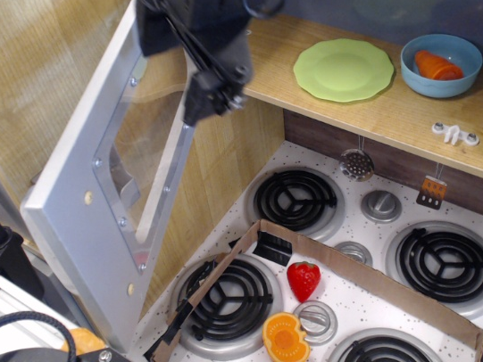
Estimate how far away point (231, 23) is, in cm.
27.9
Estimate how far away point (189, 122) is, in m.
0.312
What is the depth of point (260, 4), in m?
0.284
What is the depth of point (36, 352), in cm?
26.9
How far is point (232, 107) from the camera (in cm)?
28.1
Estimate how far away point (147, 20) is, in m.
0.308
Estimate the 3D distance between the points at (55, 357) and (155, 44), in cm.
18.1
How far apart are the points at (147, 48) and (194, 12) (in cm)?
8.0
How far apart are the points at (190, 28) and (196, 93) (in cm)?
3.4
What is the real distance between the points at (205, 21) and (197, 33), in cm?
0.7
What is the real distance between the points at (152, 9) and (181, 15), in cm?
3.9
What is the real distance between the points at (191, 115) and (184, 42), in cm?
4.0
